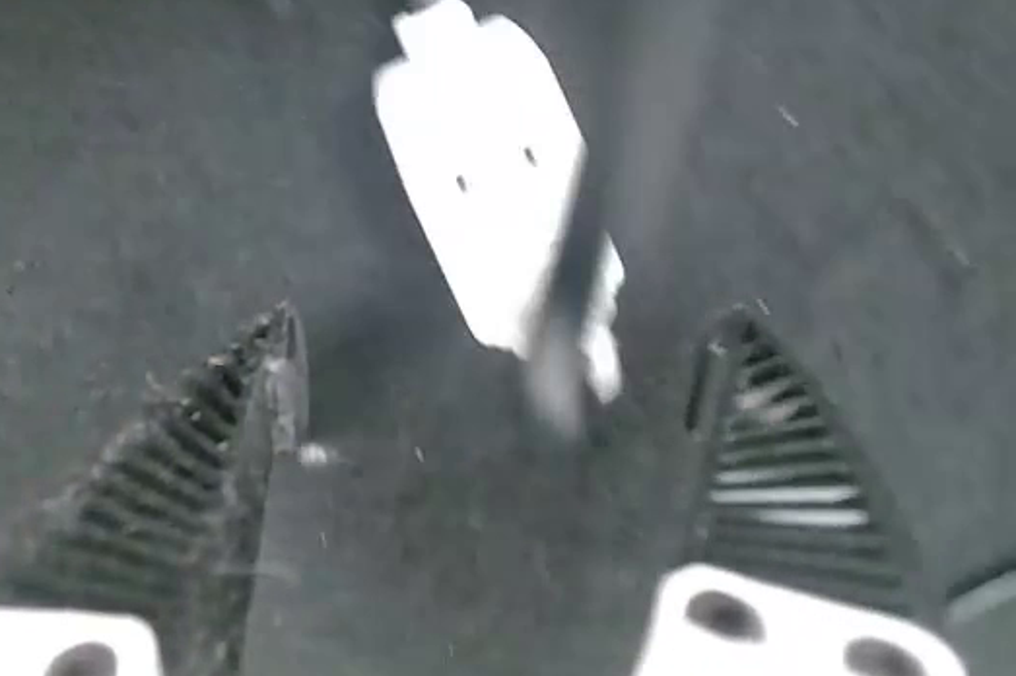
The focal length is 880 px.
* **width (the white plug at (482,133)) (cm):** 3.3
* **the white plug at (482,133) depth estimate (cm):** 15.8
